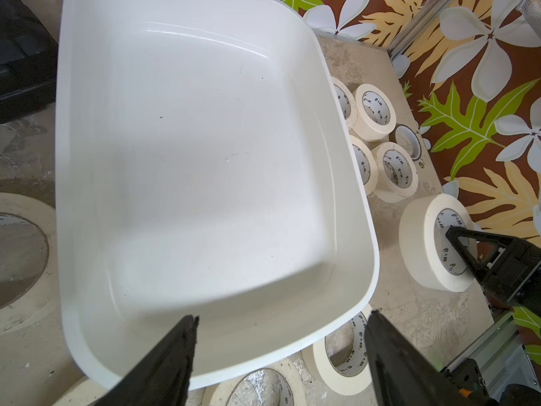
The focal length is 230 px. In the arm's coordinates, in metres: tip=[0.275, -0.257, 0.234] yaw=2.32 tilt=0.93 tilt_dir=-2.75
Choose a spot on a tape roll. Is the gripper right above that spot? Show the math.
Tape roll: pixel (30, 213)
Going straight down, the gripper lands at: (210, 307)
Offset right in the picture ≈ -0.175 m
Offset up in the picture ≈ 0.079 m
Picture right, in the arm's axes = (cos(yaw), sin(yaw)) = (cos(2.32), sin(2.32)) = (-0.681, 0.732)
Picture up, in the arm's axes = (-sin(yaw), cos(yaw)) = (-0.732, -0.681)
Move = offset right × picture right + offset up × picture up = -0.175 × (-0.681, 0.732) + 0.079 × (-0.732, -0.681) = (0.061, -0.182) m
New position = tip + move = (0.275, -0.257) + (0.061, -0.182) = (0.336, -0.439) m
Distance to move = √(0.061² + (-0.182)²) = 0.192 m
Lined up (within 0.02 m)? 0.192 ≥ 0.02, so no
